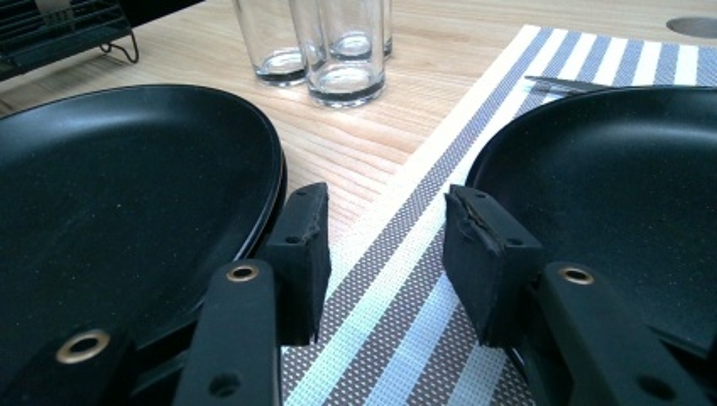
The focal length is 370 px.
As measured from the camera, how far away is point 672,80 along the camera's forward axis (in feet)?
0.808

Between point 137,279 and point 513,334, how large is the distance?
0.138 meters

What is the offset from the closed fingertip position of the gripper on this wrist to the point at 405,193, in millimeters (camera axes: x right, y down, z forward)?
(16, -11, 78)

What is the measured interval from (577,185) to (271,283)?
15.6cm

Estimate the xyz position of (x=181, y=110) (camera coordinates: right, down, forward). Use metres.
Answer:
(-0.106, -0.056, 0.221)

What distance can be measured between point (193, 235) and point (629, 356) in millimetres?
153

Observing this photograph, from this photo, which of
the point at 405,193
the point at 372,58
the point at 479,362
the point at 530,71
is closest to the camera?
the point at 479,362

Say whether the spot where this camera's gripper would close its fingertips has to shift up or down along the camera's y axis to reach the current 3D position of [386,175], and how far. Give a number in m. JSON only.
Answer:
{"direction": "up", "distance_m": 0.022}

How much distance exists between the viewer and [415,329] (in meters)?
0.136

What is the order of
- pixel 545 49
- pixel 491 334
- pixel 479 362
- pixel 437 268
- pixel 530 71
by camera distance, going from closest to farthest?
pixel 491 334 → pixel 479 362 → pixel 437 268 → pixel 530 71 → pixel 545 49

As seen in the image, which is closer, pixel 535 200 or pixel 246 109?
pixel 535 200

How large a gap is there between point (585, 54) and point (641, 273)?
21.8 centimetres

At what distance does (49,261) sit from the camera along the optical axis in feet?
0.518

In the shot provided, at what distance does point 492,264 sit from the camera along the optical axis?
75 mm

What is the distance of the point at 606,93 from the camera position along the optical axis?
7.44 inches

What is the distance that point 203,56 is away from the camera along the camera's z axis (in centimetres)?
35.6

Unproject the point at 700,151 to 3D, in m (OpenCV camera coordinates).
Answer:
(0.166, -0.025, 0.176)

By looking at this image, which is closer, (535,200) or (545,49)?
(535,200)

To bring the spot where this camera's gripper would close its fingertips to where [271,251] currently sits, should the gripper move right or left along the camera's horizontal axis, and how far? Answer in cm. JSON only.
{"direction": "left", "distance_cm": 2.7}

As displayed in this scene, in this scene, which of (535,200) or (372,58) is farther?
(372,58)

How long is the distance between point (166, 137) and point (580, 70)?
28.8cm

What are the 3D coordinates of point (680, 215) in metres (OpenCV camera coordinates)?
(0.137, 0.005, 0.154)

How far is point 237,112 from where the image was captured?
19.9 cm

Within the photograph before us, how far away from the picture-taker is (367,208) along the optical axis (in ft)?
0.605

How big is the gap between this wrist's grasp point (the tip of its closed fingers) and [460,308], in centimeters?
5.4

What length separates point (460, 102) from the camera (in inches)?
9.84
